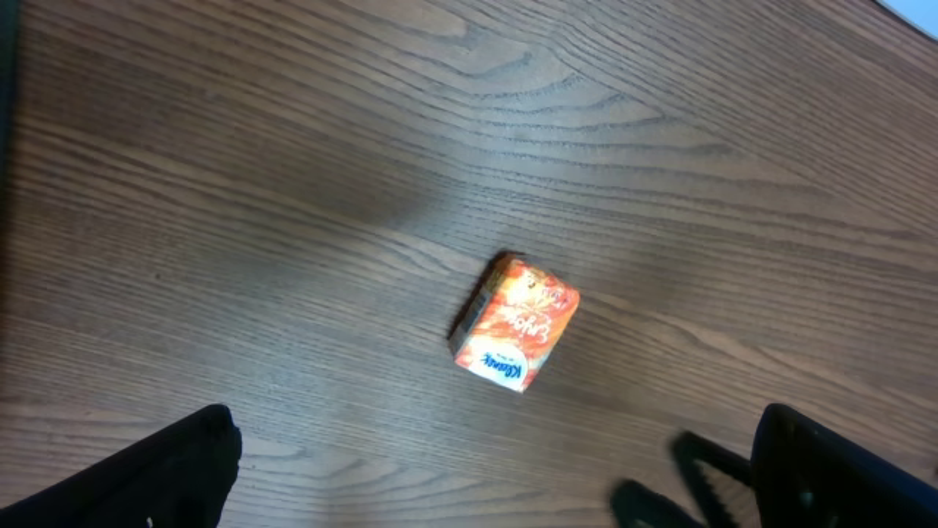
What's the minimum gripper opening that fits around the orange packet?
I'd put it at 5.7 centimeters.
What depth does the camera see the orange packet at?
Close to 28.6 centimeters.
